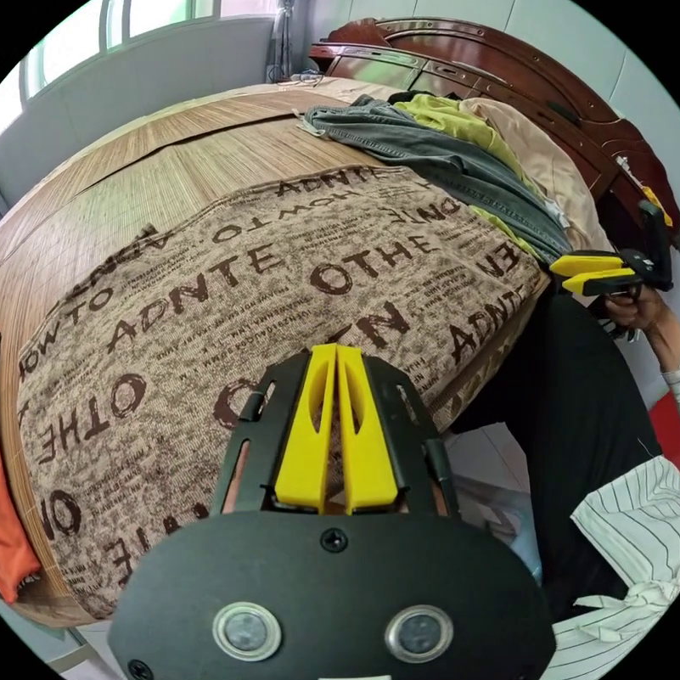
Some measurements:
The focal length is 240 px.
From where the picture was taken, the point at 535,277 is about 0.291 meters away.
Out of the point at 284,220 and the point at 490,193, closest to the camera is the point at 284,220.
The nearer to the camera, of the point at 285,300 and the point at 343,169, is the point at 285,300.
From the point at 285,300 to the point at 277,222 it is 0.138 meters.
The point at 277,222 is at a depth of 0.291 meters.
The 3D distance between the point at 284,220 and the point at 233,386 comes to 0.231 meters.
